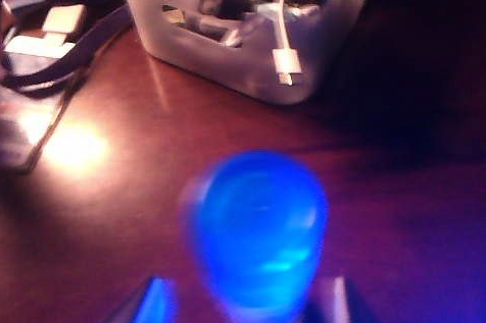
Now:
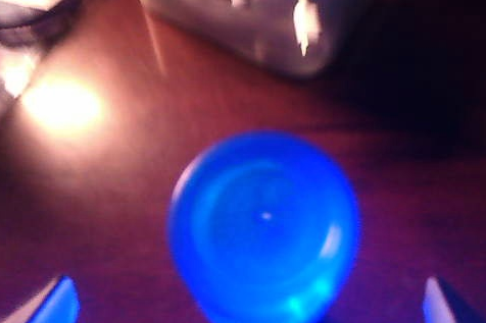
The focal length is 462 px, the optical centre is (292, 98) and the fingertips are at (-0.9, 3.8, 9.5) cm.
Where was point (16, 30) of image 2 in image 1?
[39, 84]
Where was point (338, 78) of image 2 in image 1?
[321, 104]
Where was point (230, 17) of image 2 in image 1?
[224, 60]
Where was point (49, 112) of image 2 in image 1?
[72, 153]
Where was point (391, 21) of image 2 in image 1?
[367, 51]
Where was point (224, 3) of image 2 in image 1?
[219, 48]
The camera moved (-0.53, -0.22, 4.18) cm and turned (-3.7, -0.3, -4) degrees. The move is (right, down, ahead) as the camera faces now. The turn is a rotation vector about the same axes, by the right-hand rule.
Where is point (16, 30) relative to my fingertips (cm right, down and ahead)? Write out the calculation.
Match in image 1: (39, 84)
Lens distortion: small
Without the rotation = (39, 84) rotated by (3.7, 0.3, 4) degrees = (43, 37)
Shift in x = 43 - 16 = 27 px
Pixels from centre = 43 - 292 = -249 px
Depth = (focal length · move right - pixels from centre · move ahead) / shift = (462 · (-0.53) - (-249) · 4.18) / 27 = (-244.86 - (-1040.82)) / 27 = 795.96 / 27 = 29.5 cm
Right of the camera ≈ -17.5 cm
Down from the camera ≈ -4.3 cm
Offset = (right, down, depth) - fingertips = (-17.5, -4.3, 29.5) - (-0.9, 3.8, 9.5) = (-16.6, -8.1, 20.0) cm
Is that point where the fingertips would close? no
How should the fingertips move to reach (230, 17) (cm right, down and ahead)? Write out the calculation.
Match in image 1: (224, 60)
Lens distortion: small
Without the rotation = (224, 60) rotated by (3.7, 0.3, 4) degrees = (230, 25)
Shift in y = 25 - 17 = 8 px, too small to triangulate
Estimated depth ≈ 27.2 cm
Right of the camera = (x - centre x) · depth / focal length = (230 - 292) · 27.2 / 462 = -3.7 cm
Down from the camera = (y - centre y) · depth / focal length = (17 - 98) · 27.2 / 462 = -4.8 cm
Offset = (right, down, depth) - fingertips = (-3.7, -4.8, 27.2) - (-0.9, 3.8, 9.5) = (-2.8, -8.6, 17.7) cm
Is that point where the fingertips would close? no
